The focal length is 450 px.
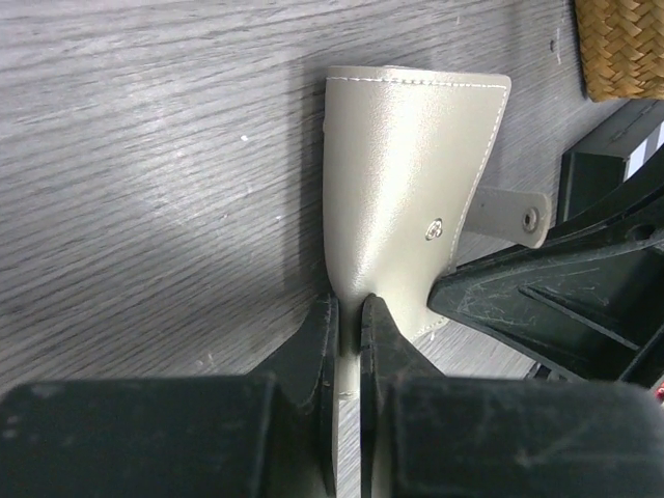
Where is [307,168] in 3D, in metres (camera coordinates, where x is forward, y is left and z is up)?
(0.138, 0.007, 0.025)

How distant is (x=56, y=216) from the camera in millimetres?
94

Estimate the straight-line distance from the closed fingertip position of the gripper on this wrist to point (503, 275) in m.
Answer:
0.065

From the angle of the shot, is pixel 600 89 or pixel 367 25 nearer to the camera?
pixel 367 25

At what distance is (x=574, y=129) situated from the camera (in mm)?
293

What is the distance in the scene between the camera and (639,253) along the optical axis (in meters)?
0.160

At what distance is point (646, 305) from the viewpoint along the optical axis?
165 mm

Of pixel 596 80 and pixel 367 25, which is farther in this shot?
pixel 596 80

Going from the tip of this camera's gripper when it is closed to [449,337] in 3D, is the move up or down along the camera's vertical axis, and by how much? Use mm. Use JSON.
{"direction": "down", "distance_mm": 29}

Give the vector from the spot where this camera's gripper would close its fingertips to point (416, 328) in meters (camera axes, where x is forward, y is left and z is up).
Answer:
(0.031, -0.029, -0.013)

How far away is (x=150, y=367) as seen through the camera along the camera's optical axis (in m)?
0.118

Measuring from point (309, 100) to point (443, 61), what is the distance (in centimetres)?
7.1

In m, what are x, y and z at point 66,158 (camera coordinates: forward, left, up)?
(0.093, 0.053, 0.018)

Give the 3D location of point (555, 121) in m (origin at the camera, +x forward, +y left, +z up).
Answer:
(0.267, -0.137, 0.078)

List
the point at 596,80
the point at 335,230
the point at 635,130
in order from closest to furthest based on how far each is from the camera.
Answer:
the point at 335,230 < the point at 596,80 < the point at 635,130

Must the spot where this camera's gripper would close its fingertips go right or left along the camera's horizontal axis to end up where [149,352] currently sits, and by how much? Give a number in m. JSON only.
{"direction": "left", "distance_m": 0.051}

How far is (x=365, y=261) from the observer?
0.138 metres

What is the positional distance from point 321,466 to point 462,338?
187 mm

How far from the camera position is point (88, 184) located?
9.7 centimetres

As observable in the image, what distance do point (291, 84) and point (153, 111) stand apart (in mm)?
40

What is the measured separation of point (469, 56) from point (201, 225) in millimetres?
135

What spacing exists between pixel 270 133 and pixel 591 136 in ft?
0.907

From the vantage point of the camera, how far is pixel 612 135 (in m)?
0.305

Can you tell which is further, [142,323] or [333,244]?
[333,244]

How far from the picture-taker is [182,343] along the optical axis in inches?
4.83

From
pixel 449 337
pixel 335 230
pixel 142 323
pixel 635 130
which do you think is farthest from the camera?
pixel 635 130

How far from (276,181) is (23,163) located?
6.1 centimetres
